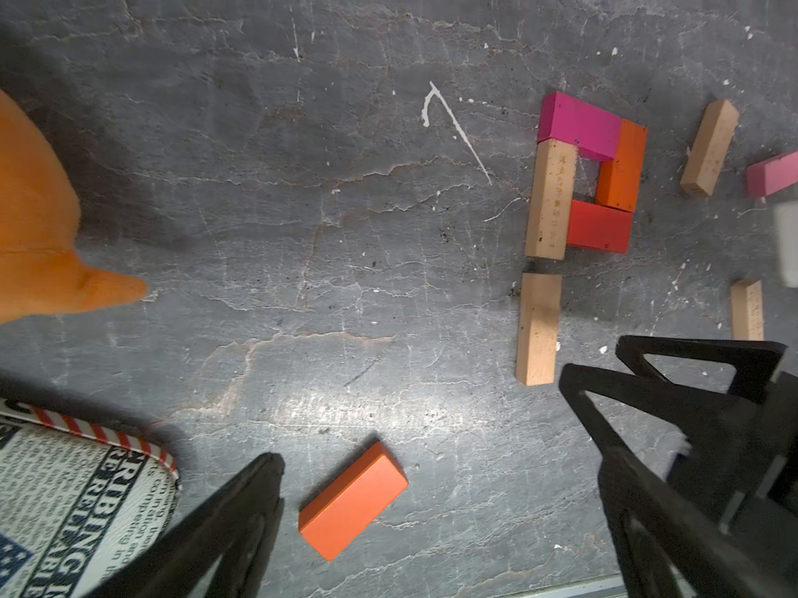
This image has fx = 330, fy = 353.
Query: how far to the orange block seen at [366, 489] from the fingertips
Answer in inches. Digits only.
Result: 5.2
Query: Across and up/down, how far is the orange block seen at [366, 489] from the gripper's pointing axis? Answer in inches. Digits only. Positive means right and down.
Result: -1.8, 4.1
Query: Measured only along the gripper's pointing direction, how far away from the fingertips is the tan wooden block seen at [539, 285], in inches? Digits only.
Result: 5.8
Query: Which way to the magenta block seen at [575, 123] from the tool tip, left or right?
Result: right
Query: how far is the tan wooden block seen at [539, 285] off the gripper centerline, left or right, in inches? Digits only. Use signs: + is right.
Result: 2.6
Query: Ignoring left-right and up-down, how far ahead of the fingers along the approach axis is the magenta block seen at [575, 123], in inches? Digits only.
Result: 7.5
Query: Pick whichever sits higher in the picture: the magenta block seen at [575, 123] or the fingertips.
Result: the magenta block seen at [575, 123]
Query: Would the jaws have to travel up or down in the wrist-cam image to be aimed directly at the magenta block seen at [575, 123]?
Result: up
